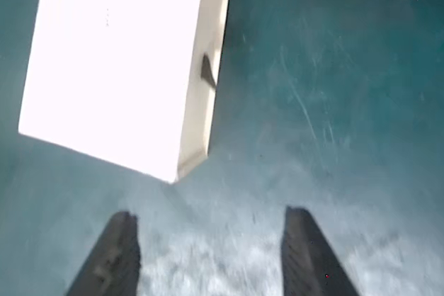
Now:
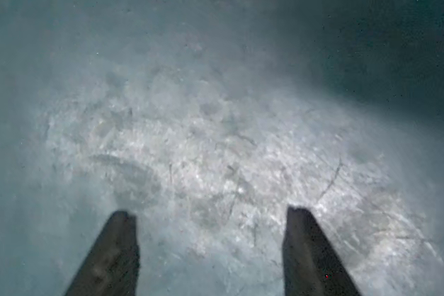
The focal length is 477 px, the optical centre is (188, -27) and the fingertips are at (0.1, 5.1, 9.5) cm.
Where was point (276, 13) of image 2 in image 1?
[260, 217]
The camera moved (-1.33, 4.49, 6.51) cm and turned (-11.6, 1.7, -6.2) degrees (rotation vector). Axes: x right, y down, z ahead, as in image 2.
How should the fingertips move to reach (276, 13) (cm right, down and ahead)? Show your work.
In image 1: (260, 217)
Lens distortion: small, but non-square pixels can throw off triangulation
Estimated depth: about 15.9 cm
Right of the camera = (x - centre x) * depth / focal length = (276 - 188) * 15.9 / 477 = 2.9 cm
Down from the camera = (y - centre y) * depth / focal length = (13 - (-27)) * 15.9 / 477 = 1.3 cm
Offset = (right, down, depth) - fingertips = (2.9, 1.3, 15.9) - (0.1, 5.1, 9.5) = (2.8, -3.8, 6.4) cm
Between the fingers? no
